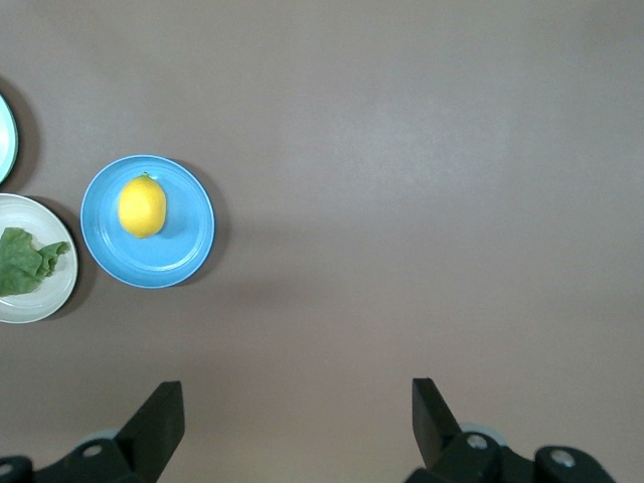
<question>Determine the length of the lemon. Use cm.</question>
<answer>8.7 cm</answer>
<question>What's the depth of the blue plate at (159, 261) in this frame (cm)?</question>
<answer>59.5 cm</answer>
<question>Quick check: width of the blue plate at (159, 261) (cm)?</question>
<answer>19.7 cm</answer>
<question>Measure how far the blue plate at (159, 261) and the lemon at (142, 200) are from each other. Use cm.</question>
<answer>10.9 cm</answer>
